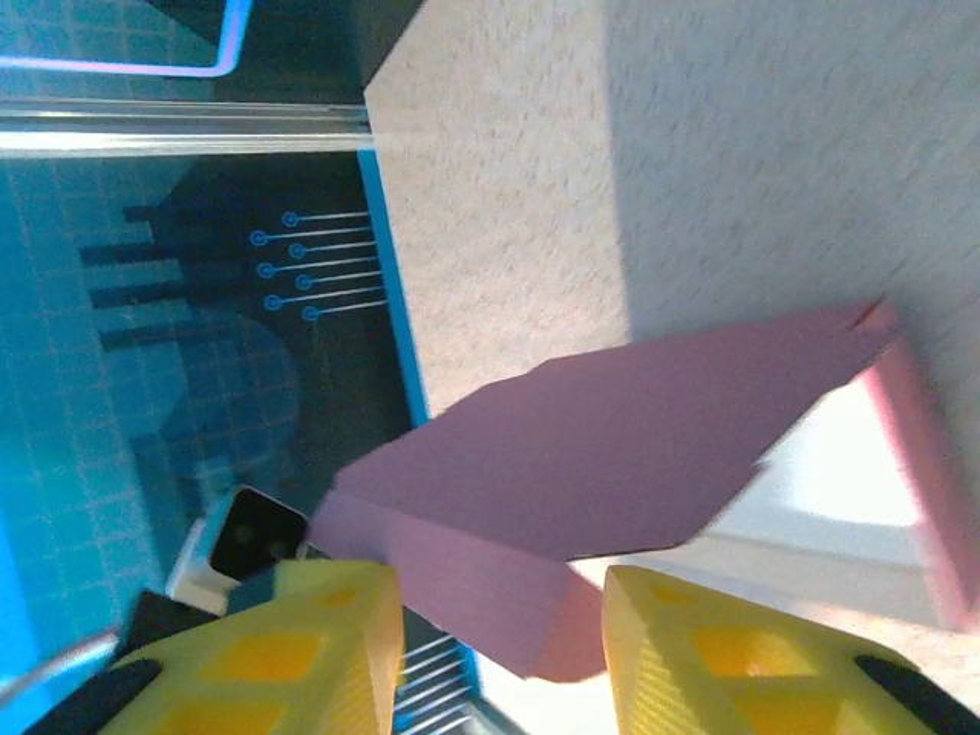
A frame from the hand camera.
how far is the paper box at 643,452 away from the gripper tips
No need to be exact.
Answer:
approximately 11 centimeters
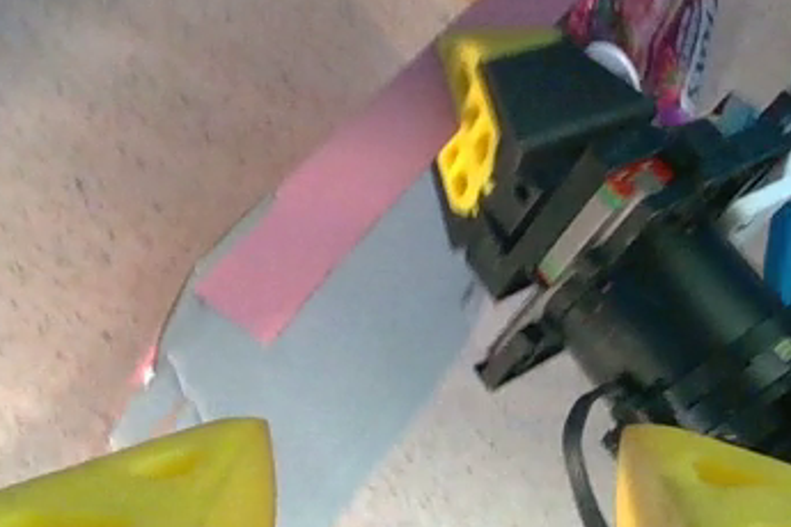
how far is the paper box at 331,328 away from the gripper tips
No need to be exact.
Answer:
approximately 41 centimeters
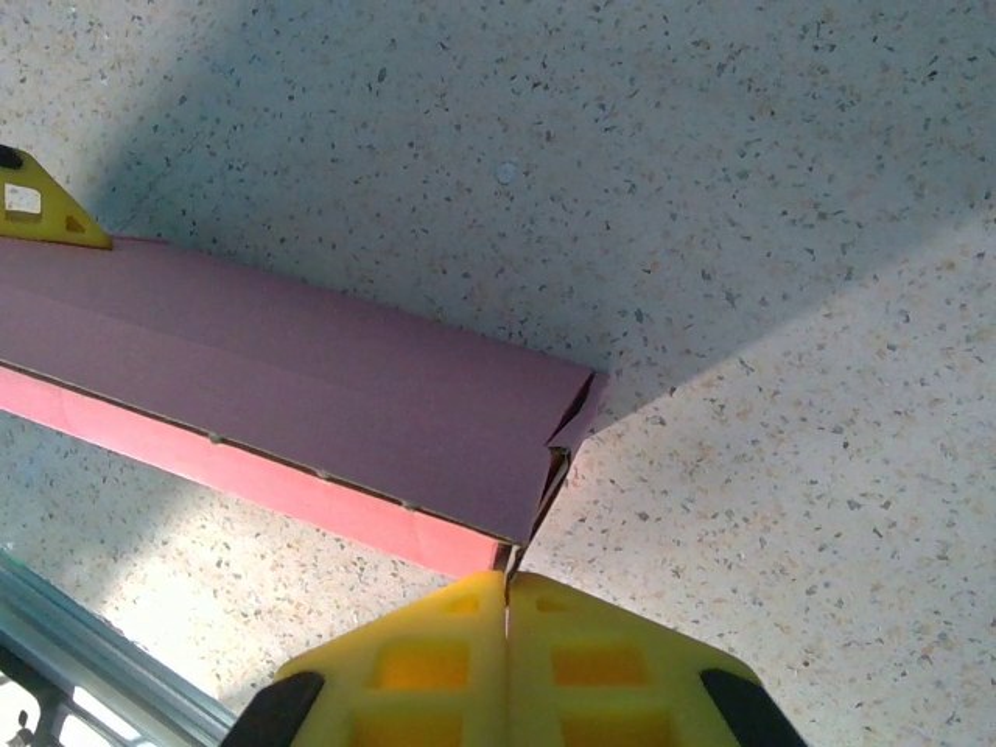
how far is the box at 312,389 away from the gripper tips
No need to be exact.
Answer:
approximately 6 centimeters
